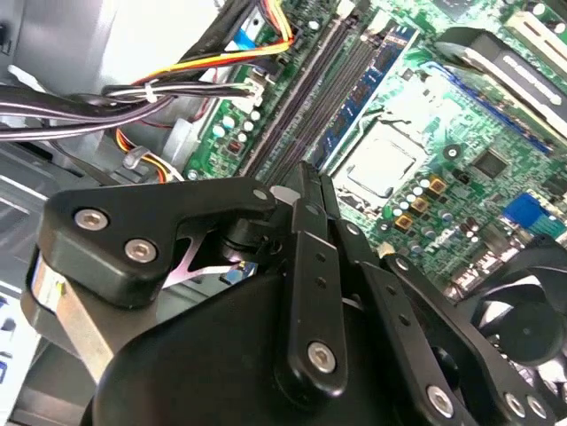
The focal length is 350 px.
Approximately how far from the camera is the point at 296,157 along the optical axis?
252 millimetres

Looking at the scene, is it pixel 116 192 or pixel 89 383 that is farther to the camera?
pixel 89 383

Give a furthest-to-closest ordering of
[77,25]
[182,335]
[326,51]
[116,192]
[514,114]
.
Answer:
[77,25] > [326,51] > [514,114] > [116,192] > [182,335]

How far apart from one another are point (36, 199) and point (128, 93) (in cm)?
7.1

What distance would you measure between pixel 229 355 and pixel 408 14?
0.724 ft

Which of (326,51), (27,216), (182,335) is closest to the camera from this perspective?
(182,335)

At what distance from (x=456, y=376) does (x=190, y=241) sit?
0.080m

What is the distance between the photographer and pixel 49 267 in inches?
2.81

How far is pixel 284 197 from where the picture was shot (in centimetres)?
13.4

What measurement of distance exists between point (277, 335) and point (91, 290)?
0.038 m

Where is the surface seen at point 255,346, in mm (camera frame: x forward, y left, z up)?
(68, 5, -26)

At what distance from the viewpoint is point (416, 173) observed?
0.258 meters

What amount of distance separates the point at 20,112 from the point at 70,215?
0.371ft

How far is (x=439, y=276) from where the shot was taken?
305 millimetres

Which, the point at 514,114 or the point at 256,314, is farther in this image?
the point at 514,114

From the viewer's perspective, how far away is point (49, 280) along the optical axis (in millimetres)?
73

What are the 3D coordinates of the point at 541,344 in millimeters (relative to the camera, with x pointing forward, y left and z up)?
(190, -142, -74)

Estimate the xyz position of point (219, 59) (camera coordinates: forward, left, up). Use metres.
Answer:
(0.177, 0.032, 0.077)

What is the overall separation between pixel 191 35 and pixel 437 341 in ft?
0.753

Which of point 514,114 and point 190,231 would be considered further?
point 514,114

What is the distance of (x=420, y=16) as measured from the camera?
0.208 metres

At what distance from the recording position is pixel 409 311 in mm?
88

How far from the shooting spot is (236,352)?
6.4 centimetres
